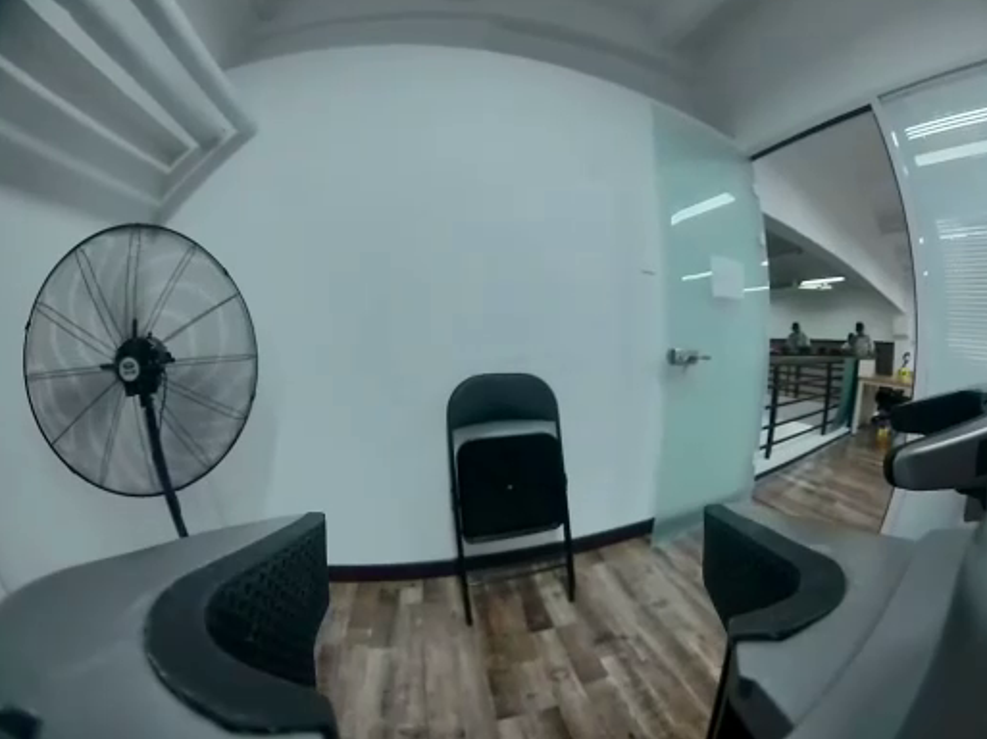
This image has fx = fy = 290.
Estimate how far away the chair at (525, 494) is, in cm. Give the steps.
Actual span ~ 45.3 cm
Opposite edges: (452, 501), (566, 491)
Span in pixels = sqrt((566 - 452)**2 + (501 - 491)**2) = 114 px
Distance from the camera = focal length * actual span / span in pixels = 290 * 45.3 / 114 = 115.2 cm
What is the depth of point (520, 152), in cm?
107.5
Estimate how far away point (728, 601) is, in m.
0.076
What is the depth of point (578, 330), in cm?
123.5
